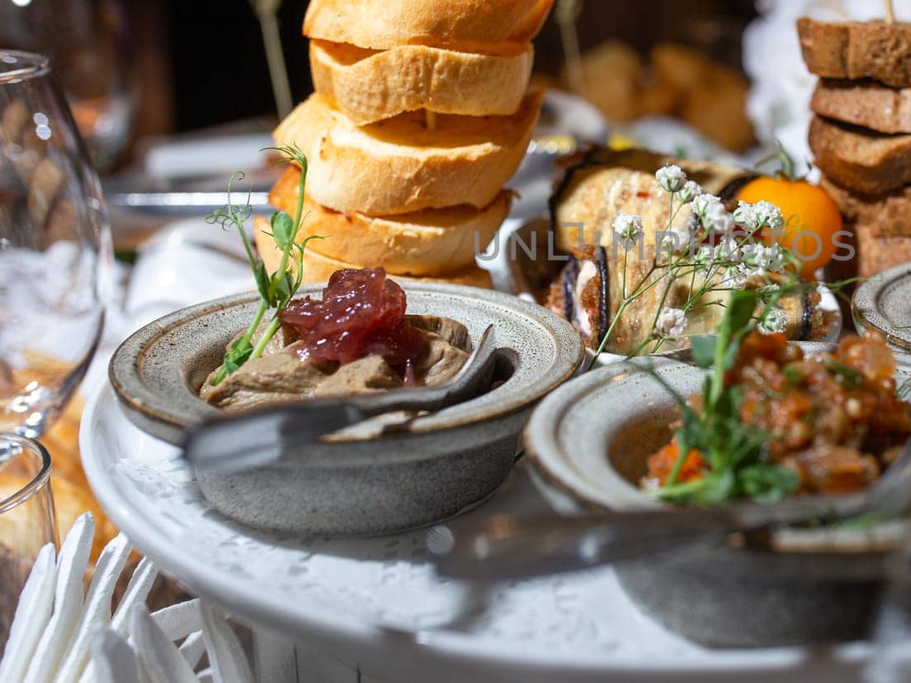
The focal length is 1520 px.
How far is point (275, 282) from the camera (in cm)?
40.9
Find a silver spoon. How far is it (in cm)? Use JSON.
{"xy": [685, 526], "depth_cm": 31.3}
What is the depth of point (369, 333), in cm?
39.2
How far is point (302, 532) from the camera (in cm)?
36.8
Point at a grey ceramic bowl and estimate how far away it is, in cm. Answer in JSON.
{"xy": [794, 561], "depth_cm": 30.8}
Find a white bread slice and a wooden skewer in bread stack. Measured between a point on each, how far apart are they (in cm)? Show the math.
White bread slice: pixel (407, 157), depth ≈ 45.9 cm
Wooden skewer in bread stack: pixel (906, 131), depth ≈ 48.8 cm
Difference in the image plane ≈ 15.6 cm
Depth difference = 48.8 - 45.9 = 2.9 cm
Distance = √(difference in the image plane² + depth difference²) = √(15.6² + 2.9²) = 15.9 cm
